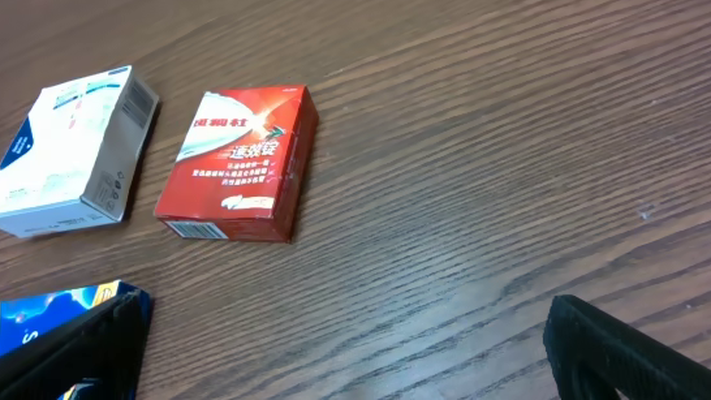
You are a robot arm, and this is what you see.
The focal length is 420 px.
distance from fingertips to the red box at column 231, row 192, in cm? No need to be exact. About 14 centimeters straight-line.
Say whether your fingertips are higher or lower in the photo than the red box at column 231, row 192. In the photo, the fingertips appear lower than the red box at column 231, row 192.
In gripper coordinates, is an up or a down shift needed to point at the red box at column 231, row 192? Go down.
